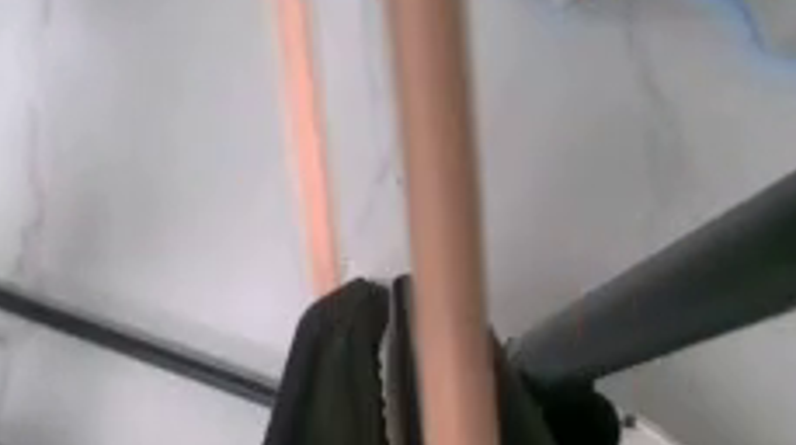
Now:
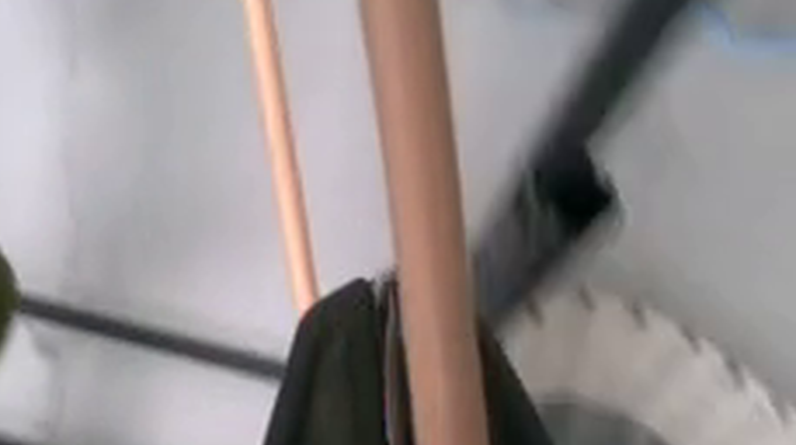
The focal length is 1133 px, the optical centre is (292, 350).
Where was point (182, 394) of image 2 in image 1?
[140, 398]
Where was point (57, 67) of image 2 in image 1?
[30, 23]
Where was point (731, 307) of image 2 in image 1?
[729, 352]
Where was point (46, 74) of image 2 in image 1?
[18, 30]
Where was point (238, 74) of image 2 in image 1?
[227, 50]
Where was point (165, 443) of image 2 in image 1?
out of view
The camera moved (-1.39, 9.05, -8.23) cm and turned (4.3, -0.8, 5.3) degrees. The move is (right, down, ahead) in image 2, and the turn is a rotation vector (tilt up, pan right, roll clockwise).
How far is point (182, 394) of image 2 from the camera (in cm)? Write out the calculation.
Same point in image 1: (140, 398)
Lens distortion: small
Corrected for the turn = (140, 398) rotated by (-4.3, 0.8, -5.3) degrees = (164, 497)
Shift in y = 497 - 394 = 103 px
Pixels from centre = 497 - 350 = 147 px
Depth = (focal length * move down - pixels from centre * move ahead) / shift = (1133 * 9.05 - 147 * (-8.23)) / 103 = (10253.65 - (-1209.81)) / 103 = 11463.46 / 103 = 111.3 cm
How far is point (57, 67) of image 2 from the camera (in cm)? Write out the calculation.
Same point in image 1: (30, 23)
Lens distortion: small
Corrected for the turn = (30, 23) rotated by (-4.3, 0.8, -5.3) degrees = (27, 138)
Shift in y = 138 - 67 = 71 px
Pixels from centre = 138 - 350 = -212 px
Depth = (focal length * move down - pixels from centre * move ahead) / shift = (1133 * 9.05 - (-212) * (-8.23)) / 71 = (10253.65 - 1744.76) / 71 = 8508.89 / 71 = 119.8 cm
